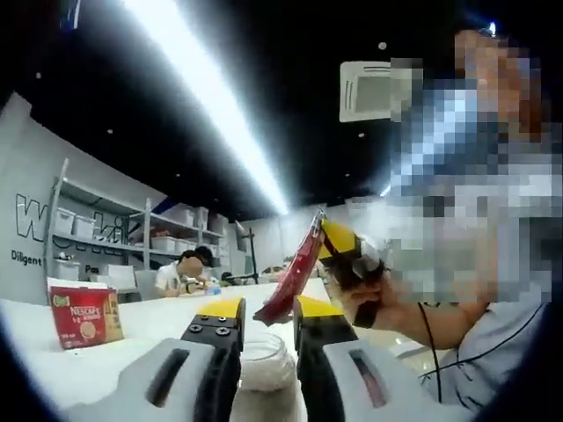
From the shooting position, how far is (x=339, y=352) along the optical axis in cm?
5.5

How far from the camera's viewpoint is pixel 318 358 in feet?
0.178

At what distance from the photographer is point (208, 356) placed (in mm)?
51

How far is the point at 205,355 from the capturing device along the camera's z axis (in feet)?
0.168

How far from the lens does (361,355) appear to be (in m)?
0.053
